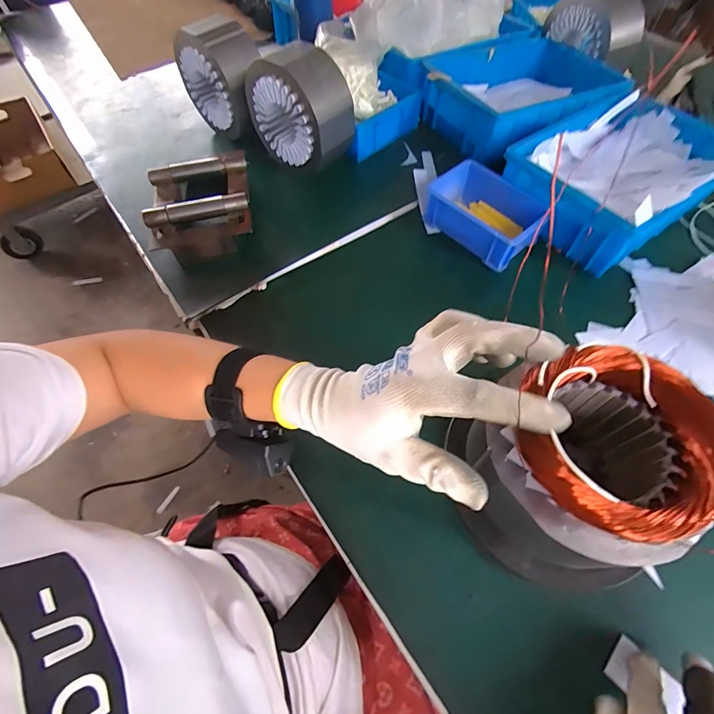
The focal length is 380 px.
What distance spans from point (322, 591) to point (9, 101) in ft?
7.541

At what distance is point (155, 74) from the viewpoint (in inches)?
30.85

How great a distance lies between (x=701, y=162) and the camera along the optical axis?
1.796 feet

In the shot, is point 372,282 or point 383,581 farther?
point 372,282

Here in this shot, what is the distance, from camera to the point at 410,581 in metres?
0.335

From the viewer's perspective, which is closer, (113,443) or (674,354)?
(674,354)

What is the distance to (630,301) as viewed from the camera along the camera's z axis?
1.576ft

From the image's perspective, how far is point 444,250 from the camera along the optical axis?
534 millimetres

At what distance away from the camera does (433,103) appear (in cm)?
64.0

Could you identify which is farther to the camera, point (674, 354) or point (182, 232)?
point (182, 232)

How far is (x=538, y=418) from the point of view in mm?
200

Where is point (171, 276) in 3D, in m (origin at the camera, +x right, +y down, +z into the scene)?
(-0.243, -0.106, 0.503)

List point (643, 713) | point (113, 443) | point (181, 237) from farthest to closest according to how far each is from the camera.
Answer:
1. point (113, 443)
2. point (181, 237)
3. point (643, 713)

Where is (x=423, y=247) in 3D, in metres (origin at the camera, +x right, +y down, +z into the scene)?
(0.092, -0.153, 0.538)

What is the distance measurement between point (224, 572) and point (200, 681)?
0.424ft

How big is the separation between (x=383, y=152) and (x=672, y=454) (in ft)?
1.909

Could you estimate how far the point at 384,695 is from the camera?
0.394 m

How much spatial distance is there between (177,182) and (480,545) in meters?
0.604

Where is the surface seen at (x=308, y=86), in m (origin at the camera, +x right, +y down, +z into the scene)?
(-0.063, -0.355, 0.504)

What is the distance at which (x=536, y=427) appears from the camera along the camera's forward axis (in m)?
0.203

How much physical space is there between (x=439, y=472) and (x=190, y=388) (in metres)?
0.209

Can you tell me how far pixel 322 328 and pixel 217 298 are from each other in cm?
14.7

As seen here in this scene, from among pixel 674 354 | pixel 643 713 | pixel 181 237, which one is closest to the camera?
pixel 643 713
